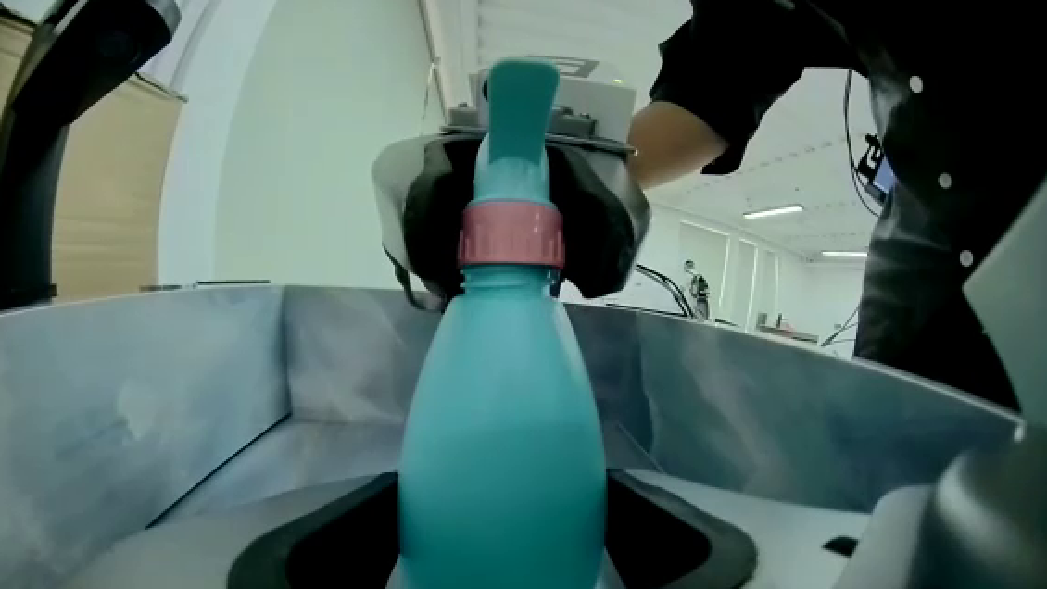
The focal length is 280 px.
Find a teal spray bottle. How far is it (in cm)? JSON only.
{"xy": [501, 476], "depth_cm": 6.1}
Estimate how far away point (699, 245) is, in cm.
344.8
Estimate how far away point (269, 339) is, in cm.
22.5
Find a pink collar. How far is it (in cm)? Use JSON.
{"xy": [512, 236], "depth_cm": 6.6}
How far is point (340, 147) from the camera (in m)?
0.733
